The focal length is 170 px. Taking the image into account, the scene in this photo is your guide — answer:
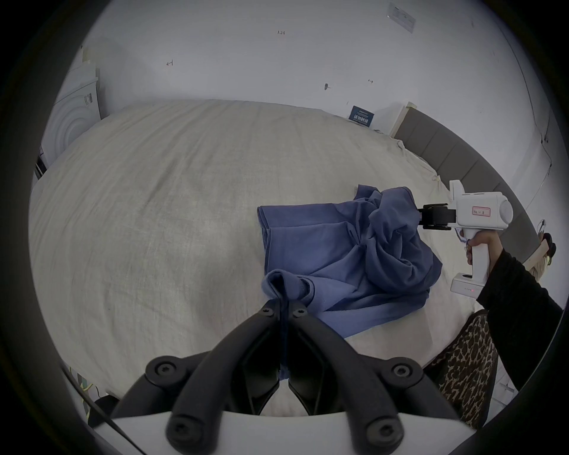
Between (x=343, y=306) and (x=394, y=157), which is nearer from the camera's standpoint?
(x=343, y=306)

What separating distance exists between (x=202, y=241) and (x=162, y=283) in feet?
0.25

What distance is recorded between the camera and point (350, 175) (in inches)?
15.43

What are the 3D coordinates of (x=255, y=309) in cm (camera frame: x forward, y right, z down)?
(17.3, -3.4, 9.2)

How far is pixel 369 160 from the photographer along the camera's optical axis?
0.49 metres

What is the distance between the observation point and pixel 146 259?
0.553 ft

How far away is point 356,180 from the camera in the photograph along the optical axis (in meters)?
0.38

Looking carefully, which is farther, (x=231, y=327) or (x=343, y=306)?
(x=343, y=306)

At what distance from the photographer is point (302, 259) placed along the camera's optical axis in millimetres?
215

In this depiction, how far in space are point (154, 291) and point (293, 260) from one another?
0.590 ft

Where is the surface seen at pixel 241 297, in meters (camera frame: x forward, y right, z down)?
(0.177, -0.049, 0.079)

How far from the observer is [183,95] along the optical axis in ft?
2.30

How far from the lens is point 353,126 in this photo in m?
0.79

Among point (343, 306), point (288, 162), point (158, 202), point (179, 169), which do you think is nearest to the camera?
point (343, 306)

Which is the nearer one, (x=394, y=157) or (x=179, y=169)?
(x=179, y=169)

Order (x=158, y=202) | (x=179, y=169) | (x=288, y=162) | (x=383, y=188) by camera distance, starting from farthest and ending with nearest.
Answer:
1. (x=383, y=188)
2. (x=288, y=162)
3. (x=179, y=169)
4. (x=158, y=202)

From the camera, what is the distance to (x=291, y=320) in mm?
82

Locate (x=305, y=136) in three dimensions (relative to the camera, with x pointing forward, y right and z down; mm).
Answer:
(486, 65, -296)

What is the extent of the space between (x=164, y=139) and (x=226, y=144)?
0.633 ft

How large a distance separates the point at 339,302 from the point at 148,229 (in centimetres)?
27.9

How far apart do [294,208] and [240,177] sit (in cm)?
12.0

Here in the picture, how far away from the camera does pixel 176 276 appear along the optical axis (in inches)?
6.70

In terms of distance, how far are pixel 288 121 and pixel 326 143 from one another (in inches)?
7.73
